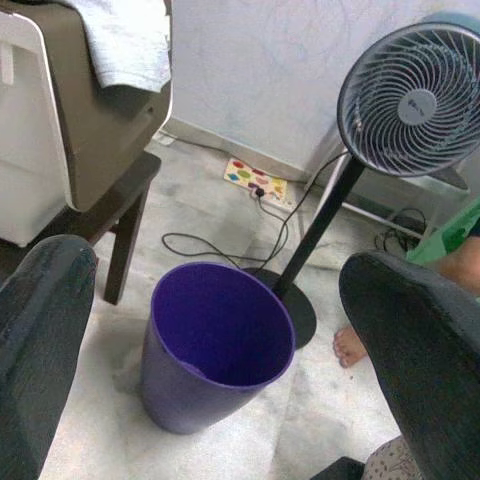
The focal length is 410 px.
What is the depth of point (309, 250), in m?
1.074
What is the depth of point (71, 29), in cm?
36.2
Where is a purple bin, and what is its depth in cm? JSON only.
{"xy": [219, 334], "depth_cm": 93.4}
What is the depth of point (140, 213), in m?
0.893
